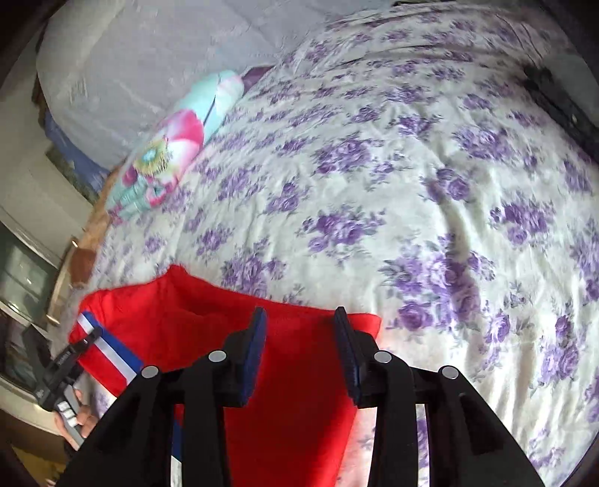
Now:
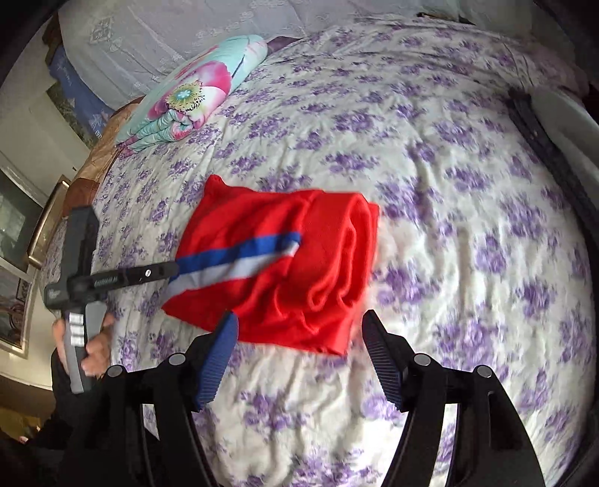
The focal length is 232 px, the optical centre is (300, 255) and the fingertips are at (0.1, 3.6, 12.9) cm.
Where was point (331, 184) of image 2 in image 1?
[311, 271]
